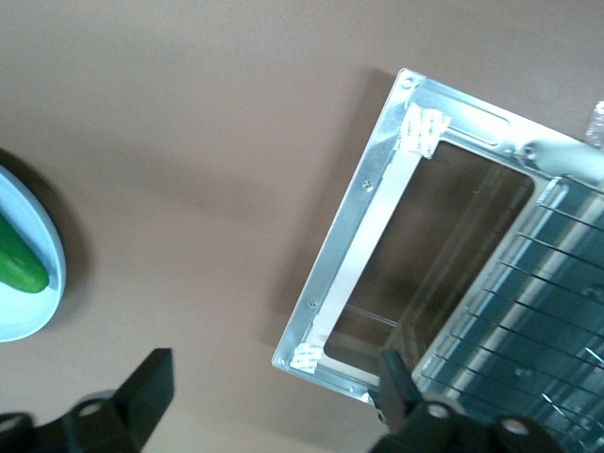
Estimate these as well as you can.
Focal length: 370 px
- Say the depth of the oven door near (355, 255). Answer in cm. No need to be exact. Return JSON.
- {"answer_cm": 31}
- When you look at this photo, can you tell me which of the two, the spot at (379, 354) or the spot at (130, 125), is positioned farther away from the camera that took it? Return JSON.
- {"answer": "spot at (379, 354)"}
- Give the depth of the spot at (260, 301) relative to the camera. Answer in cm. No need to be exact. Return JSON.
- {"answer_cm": 38}
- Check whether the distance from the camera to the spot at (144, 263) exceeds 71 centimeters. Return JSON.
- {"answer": false}
